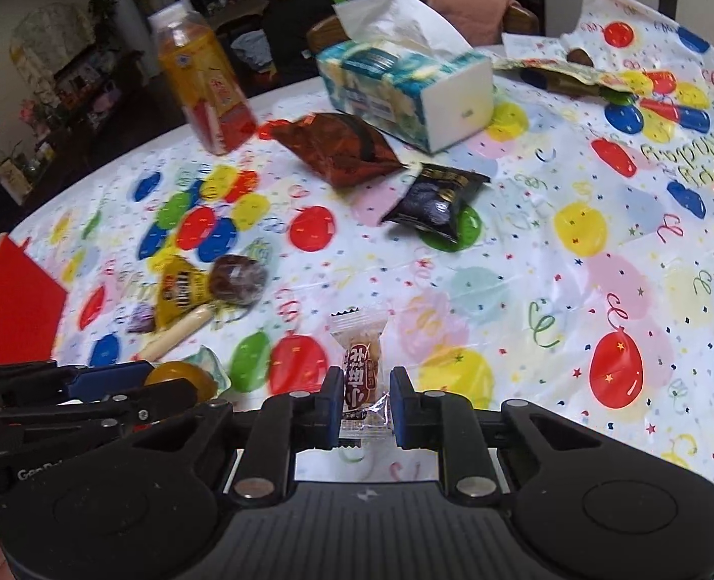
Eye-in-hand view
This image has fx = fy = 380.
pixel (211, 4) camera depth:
299cm
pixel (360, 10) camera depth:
29cm
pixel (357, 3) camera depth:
28cm
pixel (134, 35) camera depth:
308cm
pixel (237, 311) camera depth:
26cm
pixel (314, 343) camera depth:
23cm
